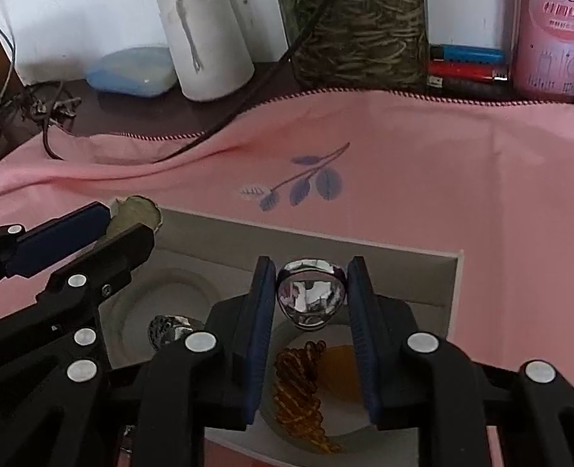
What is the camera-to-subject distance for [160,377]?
0.229 ft

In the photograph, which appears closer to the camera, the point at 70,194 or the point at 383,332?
the point at 383,332

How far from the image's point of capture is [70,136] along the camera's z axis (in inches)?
14.06

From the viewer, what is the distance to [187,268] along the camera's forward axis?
0.223 metres

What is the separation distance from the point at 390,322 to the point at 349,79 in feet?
0.718

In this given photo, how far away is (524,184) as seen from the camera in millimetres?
204

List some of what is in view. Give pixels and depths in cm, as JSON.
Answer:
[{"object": "amber knot-and-stone charm", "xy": [303, 383], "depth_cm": 15.5}, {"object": "pink cloth", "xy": [503, 203], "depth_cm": 20.1}]

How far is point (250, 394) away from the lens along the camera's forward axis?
73 millimetres

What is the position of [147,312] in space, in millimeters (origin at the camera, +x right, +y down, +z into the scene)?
(-80, 47, 211)

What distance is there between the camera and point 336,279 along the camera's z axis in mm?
121

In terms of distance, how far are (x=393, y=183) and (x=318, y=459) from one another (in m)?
0.163

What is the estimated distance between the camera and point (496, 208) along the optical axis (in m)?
0.201

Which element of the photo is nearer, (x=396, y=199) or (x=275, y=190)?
(x=396, y=199)

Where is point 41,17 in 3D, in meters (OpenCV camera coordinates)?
(-0.357, -0.285, 0.404)

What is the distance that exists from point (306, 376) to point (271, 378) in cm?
2.1

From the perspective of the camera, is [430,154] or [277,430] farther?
[430,154]

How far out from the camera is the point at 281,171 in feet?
0.852

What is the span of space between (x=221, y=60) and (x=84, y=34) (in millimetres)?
254
